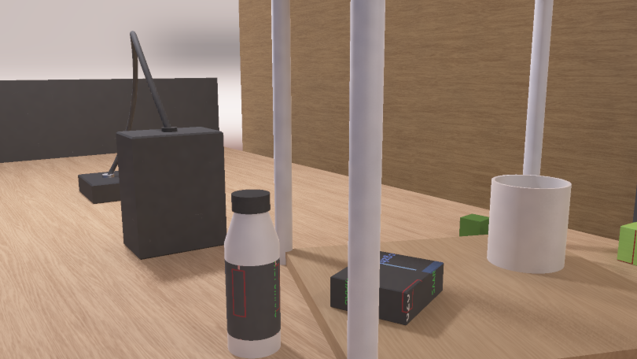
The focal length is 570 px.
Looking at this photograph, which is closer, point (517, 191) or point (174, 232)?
point (517, 191)

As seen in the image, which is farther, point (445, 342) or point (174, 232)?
point (174, 232)

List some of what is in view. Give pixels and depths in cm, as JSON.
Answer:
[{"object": "mug", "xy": [528, 223], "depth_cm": 57.7}, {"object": "block", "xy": [473, 225], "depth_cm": 73.8}, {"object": "box", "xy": [396, 286], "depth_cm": 47.2}, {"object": "bottle", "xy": [252, 277], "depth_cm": 43.1}]

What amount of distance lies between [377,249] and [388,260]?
0.608 ft

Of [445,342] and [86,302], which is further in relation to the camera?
[86,302]

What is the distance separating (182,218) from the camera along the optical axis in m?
0.692

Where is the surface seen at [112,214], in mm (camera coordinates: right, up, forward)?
(-320, -54, 885)

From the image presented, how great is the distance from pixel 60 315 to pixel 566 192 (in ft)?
1.649

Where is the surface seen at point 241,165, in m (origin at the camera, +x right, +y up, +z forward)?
(-0.181, 0.032, 1.332)

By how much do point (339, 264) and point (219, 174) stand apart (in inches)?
7.91

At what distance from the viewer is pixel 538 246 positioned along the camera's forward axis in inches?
22.84

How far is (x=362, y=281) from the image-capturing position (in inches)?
14.00

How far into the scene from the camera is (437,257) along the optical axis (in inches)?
24.96

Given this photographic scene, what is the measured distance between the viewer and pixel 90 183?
96.2 cm

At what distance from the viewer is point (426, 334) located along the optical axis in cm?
45.0

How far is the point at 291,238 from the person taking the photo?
0.656 meters

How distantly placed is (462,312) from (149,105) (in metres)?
1.265

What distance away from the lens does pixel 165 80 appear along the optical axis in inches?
62.25
